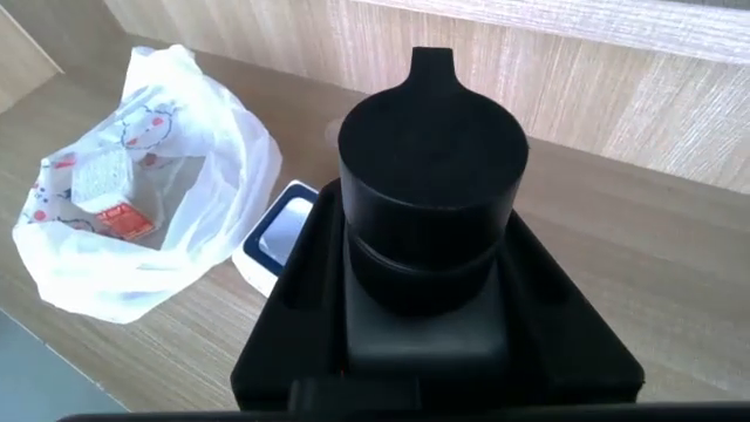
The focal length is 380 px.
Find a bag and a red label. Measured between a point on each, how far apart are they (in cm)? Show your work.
Bag: at (199, 142), depth ≈ 54.2 cm
Red label: at (129, 223), depth ≈ 44.5 cm
Offset in the image plane ≈ 11.8 cm
Depth offset = 54.2 − 44.5 = 9.7 cm
Straight-line distance = √(offset in the image plane² + depth offset²) = √(11.8² + 9.7²) = 15.3 cm
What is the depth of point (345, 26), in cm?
49.1
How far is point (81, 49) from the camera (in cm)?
71.3
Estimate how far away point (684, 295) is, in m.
0.35
